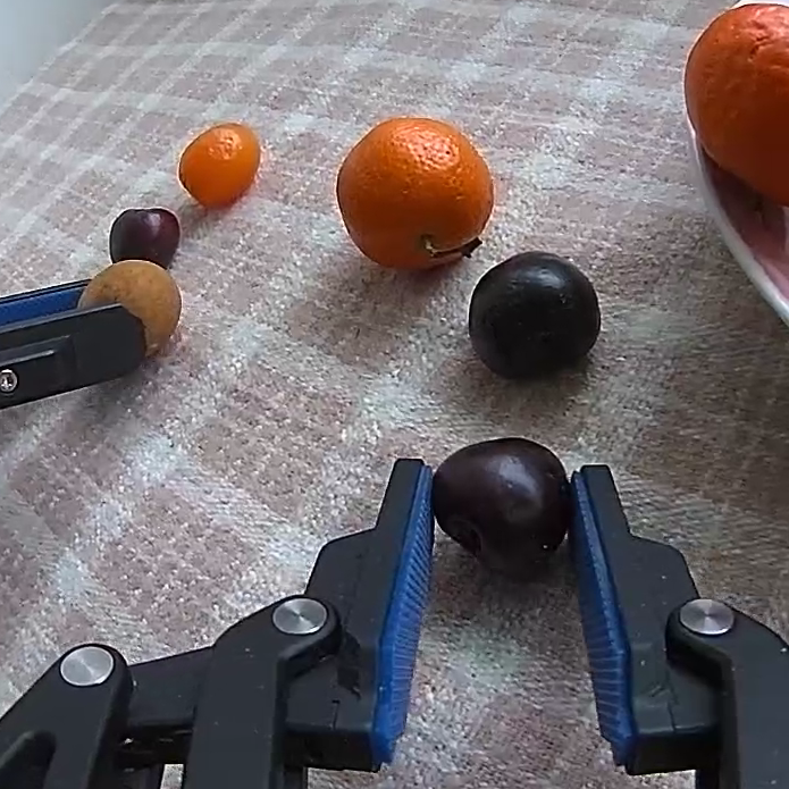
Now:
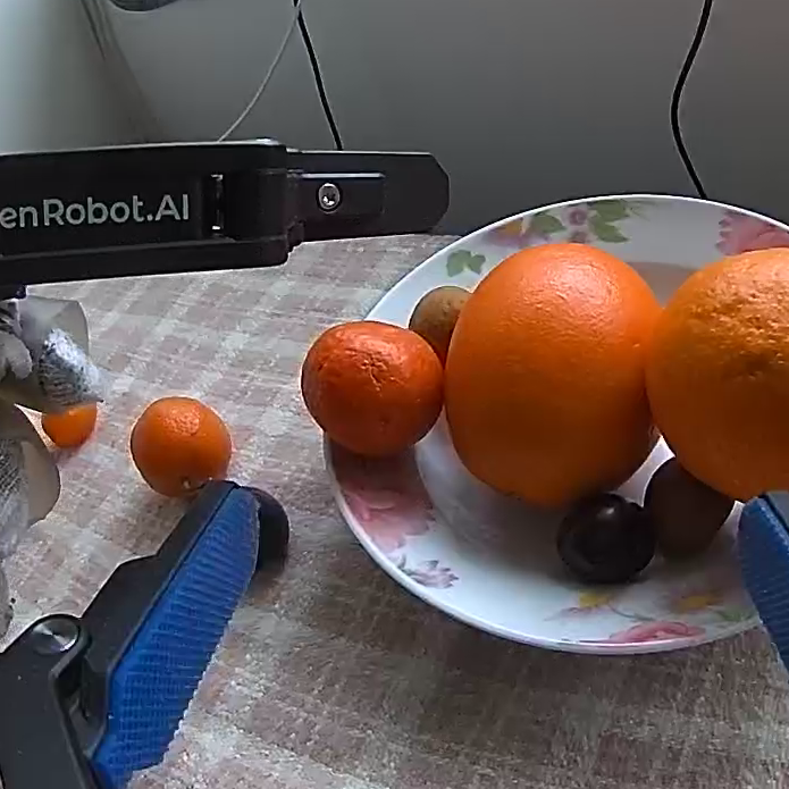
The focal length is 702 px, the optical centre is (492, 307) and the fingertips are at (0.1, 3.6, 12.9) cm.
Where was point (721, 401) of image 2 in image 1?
out of view
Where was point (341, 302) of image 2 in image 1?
[614, 34]
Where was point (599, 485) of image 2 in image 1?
out of view
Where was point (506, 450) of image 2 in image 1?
out of view
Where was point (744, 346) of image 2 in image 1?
out of view
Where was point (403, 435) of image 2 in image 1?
out of view
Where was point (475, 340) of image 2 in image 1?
out of view
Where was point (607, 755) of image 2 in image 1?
out of view
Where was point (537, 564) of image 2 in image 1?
out of view
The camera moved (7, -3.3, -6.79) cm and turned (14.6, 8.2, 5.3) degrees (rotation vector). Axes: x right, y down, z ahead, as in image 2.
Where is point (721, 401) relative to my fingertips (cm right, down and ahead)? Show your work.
Match in image 1: out of view, so can't triangulate
Depth ≈ 13.3 cm
Right of the camera ≈ 4.5 cm
Down from the camera ≈ 1.9 cm
Offset = (right, down, depth) − fingertips = (4.5, 1.9, 13.3) − (0.1, 3.6, 12.9) = (4.4, -1.7, 0.4) cm
Between the fingers? maybe
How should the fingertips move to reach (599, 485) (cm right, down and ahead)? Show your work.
Match in image 1: out of view, so can't triangulate
Depth ≈ 17.4 cm
Right of the camera ≈ 2.8 cm
Down from the camera ≈ 4.5 cm
Offset = (right, down, depth) − fingertips = (2.8, 4.5, 17.4) − (0.1, 3.6, 12.9) = (2.7, 0.9, 4.5) cm
Between the fingers? no
